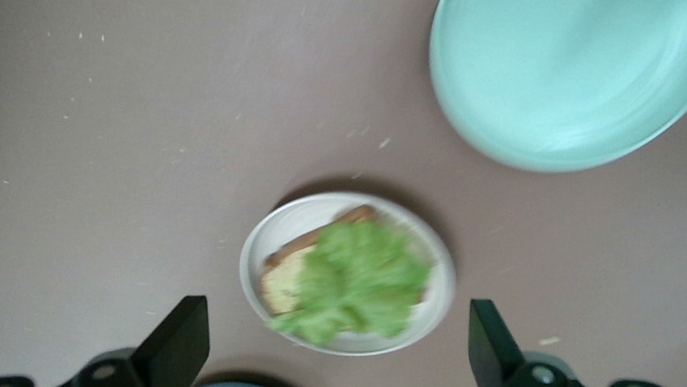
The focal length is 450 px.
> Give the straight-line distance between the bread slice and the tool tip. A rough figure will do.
Around 28 centimetres.
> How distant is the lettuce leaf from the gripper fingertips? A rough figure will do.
Around 27 centimetres.
